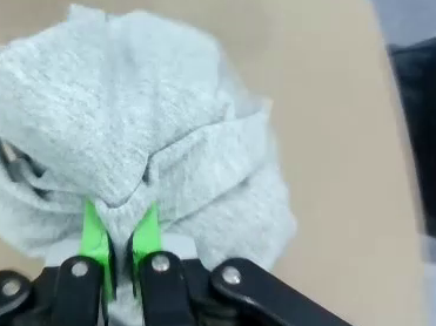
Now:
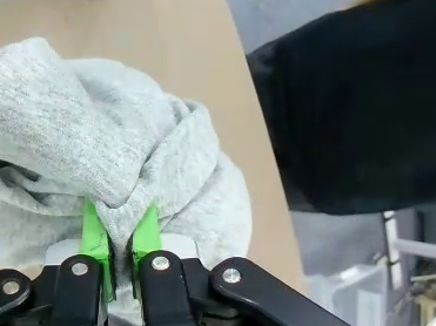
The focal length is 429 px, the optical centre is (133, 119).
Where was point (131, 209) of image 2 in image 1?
moved
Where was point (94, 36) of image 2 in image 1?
out of view
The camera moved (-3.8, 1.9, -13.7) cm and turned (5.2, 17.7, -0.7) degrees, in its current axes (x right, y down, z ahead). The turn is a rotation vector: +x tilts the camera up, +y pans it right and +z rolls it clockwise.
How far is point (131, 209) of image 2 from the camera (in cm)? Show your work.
Match in image 1: it moved, so can't triangulate
Depth ≈ 12.4 cm
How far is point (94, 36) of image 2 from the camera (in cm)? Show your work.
Match in image 1: out of view, so can't triangulate
Depth ≈ 51.3 cm
